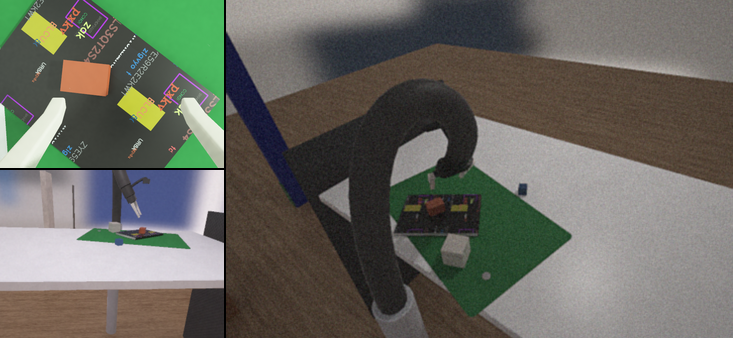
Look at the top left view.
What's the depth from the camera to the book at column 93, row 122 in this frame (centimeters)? The book at column 93, row 122 sits about 26.6 cm away.
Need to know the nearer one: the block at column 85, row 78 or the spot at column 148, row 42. The closer one is the block at column 85, row 78.
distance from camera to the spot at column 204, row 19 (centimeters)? Maybe 26.9 cm.
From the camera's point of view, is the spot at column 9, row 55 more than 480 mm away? No
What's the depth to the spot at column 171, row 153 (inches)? Maybe 10.3 in.
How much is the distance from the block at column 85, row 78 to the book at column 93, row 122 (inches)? 2.3 in or so.
